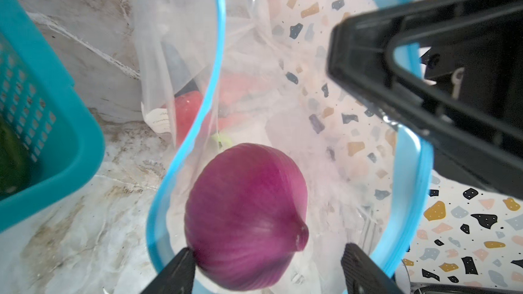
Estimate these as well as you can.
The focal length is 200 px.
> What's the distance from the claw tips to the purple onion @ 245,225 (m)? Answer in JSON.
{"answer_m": 0.022}
